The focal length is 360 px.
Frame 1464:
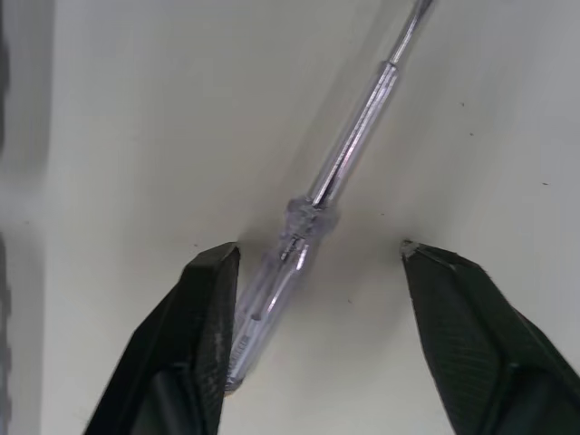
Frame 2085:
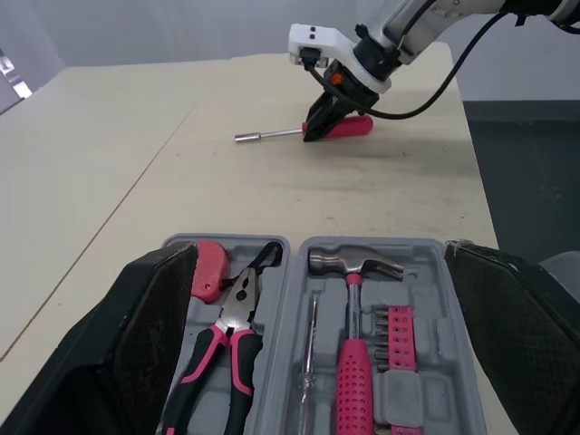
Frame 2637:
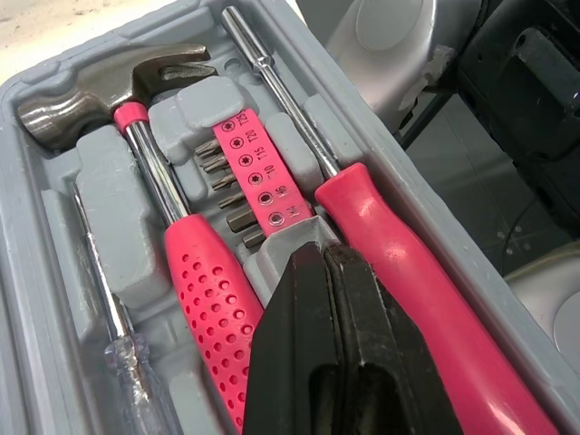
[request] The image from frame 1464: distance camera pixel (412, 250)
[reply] ~93 mm.
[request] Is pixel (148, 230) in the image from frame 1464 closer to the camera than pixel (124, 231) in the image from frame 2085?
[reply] Yes.
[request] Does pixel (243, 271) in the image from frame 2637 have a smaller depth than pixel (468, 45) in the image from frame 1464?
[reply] No.
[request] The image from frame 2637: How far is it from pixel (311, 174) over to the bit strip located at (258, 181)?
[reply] ~17 mm.
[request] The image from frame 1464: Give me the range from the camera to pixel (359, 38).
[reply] ~84 mm.
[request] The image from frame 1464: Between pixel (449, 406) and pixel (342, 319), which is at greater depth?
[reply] Pixel (342, 319).
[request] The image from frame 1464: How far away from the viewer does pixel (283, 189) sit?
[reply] ~96 mm.
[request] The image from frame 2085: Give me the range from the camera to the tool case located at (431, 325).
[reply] ~242 mm.
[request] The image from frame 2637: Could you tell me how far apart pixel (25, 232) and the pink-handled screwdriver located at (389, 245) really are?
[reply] ~112 mm.
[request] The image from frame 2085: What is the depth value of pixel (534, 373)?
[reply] ~66 mm.
